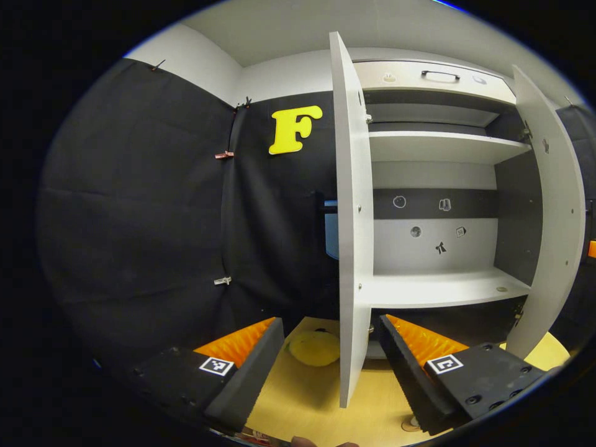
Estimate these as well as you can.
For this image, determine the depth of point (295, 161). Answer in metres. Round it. 0.94
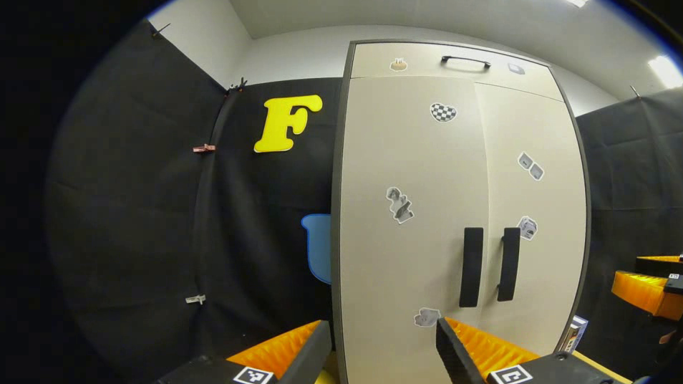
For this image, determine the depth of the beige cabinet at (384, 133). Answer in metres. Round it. 0.40
